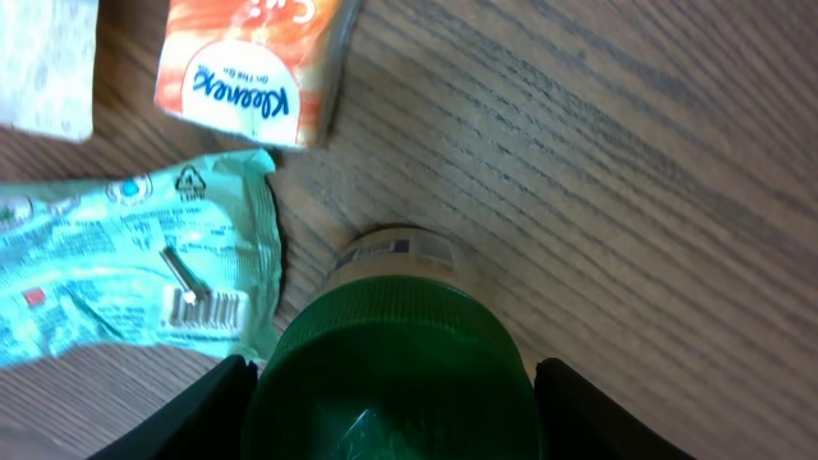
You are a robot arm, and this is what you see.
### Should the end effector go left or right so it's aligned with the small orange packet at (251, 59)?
left

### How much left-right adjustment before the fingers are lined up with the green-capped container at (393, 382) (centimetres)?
left: 0.2cm

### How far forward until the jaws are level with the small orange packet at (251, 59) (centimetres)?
6.0cm

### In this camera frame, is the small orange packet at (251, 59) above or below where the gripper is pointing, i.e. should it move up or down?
up

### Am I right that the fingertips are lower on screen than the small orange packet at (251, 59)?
yes

